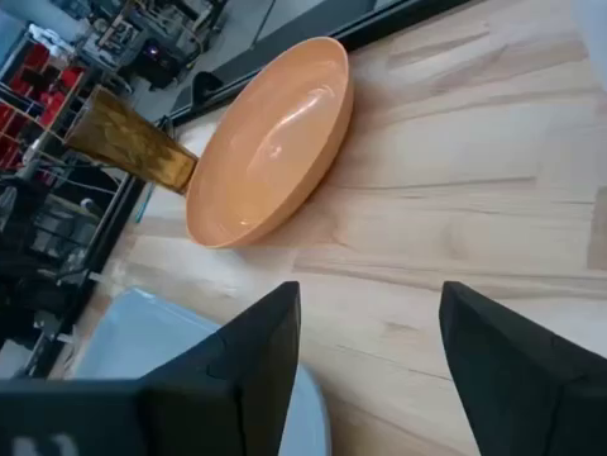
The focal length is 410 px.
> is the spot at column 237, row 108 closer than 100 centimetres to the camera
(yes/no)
Yes.
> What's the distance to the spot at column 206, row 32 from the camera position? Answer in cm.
551.6 centimetres.
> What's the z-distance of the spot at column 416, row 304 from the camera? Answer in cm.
24.6 centimetres.
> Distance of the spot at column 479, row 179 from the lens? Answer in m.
0.252 metres.
